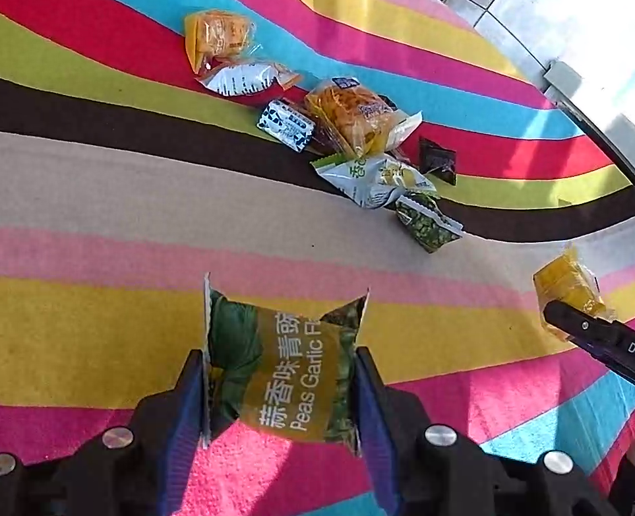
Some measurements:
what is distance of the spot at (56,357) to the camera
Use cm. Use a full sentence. The camera sees the spot at (56,357) at a depth of 10.3 cm.
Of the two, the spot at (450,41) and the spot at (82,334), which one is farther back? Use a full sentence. Of the pair the spot at (450,41) and the spot at (82,334), the one farther out is the spot at (450,41).
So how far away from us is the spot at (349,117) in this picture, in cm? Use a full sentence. From the look of it, the spot at (349,117) is 25.5 cm from the camera.
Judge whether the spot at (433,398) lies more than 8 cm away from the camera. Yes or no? yes
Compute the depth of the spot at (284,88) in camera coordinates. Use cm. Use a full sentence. From the lens, the spot at (284,88) is about 27.3 cm away.
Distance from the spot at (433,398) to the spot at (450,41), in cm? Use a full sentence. The distance of the spot at (450,41) from the spot at (433,398) is about 45.4 cm.
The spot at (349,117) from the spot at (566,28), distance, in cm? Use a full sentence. The distance separating the spot at (349,117) and the spot at (566,28) is roughly 68.2 cm.
